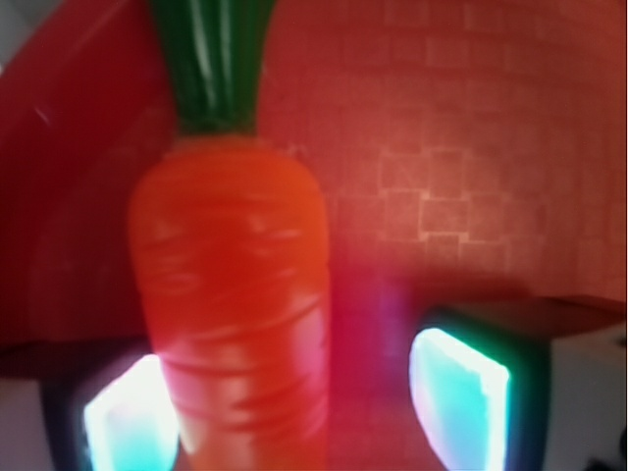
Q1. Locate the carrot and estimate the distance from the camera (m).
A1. column 235, row 314, 0.053 meters

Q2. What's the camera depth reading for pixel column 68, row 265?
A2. 0.073 meters.

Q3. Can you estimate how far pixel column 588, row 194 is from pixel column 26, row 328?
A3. 0.140 meters.

